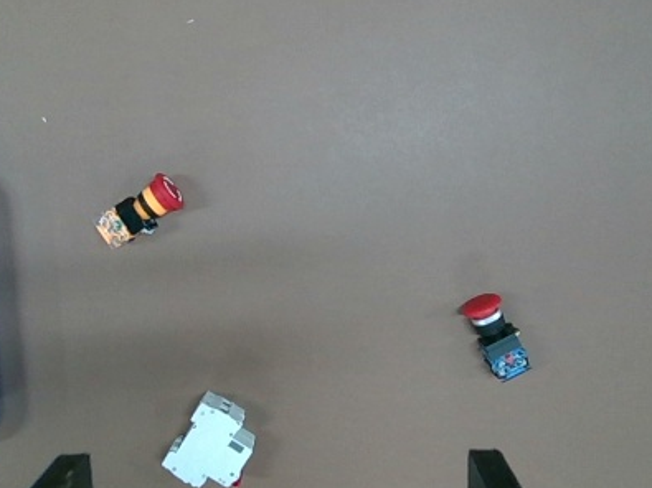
How far off is the spot at (408, 61) from whoever took this picture? I need it in centimeters. Digits only.
59.7
Let me know the depth of the spot at (141, 193). I need it in centimeters. Digits only.
58.0
What's the depth of the spot at (159, 234) in this frame? I need it in centimeters. Digits only.
61.0
